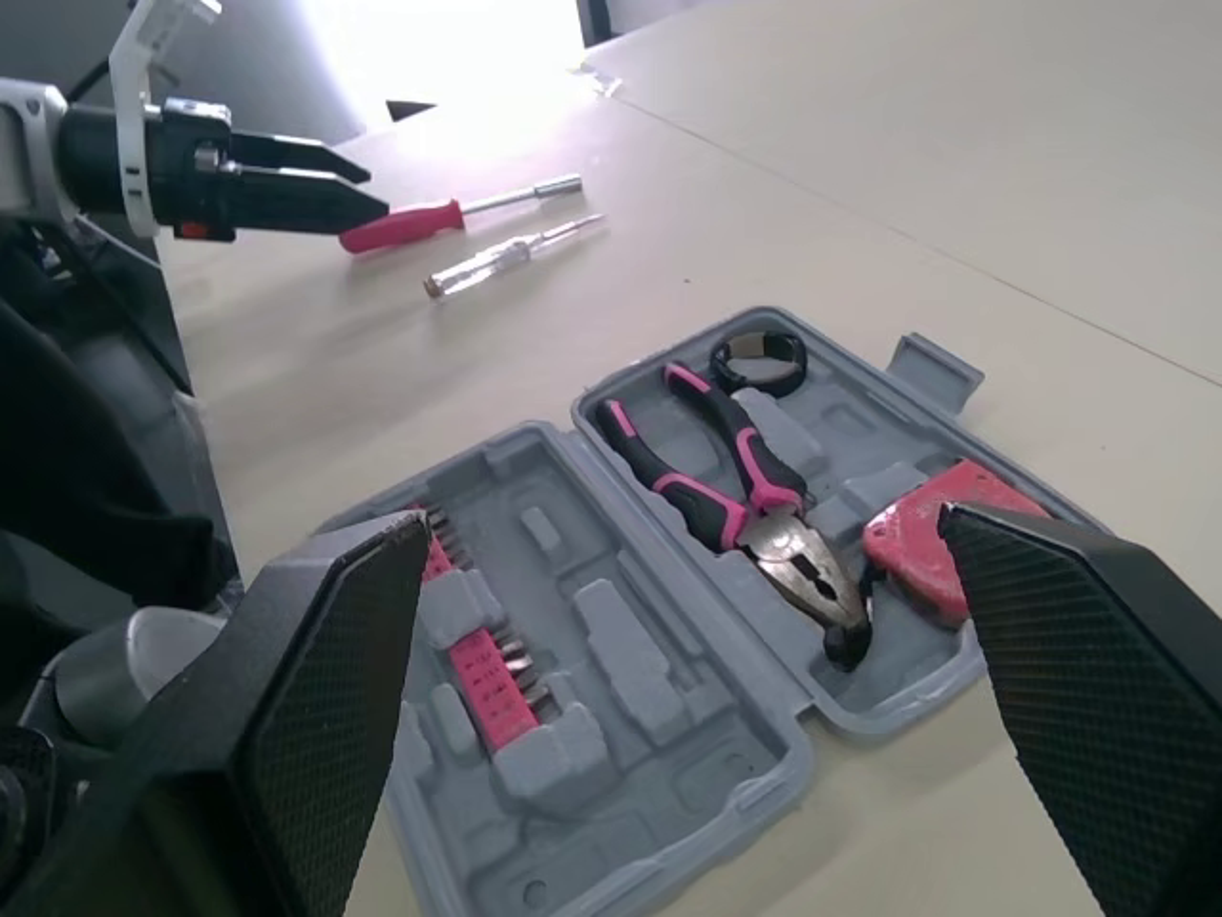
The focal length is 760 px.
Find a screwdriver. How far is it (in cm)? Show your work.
Pixel: (413, 224)
Opposite edges: (342, 244), (579, 177)
Size in the image = sqrt((579 - 342)^2 + (244 - 177)^2) = 246 px
Real size ≈ 17.5 cm
Depth = focal length * real size / size in the image = 760 * 17.5 / 246 = 54.1 cm
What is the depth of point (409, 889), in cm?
23.1
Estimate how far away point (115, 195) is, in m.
0.367
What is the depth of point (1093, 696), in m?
0.072
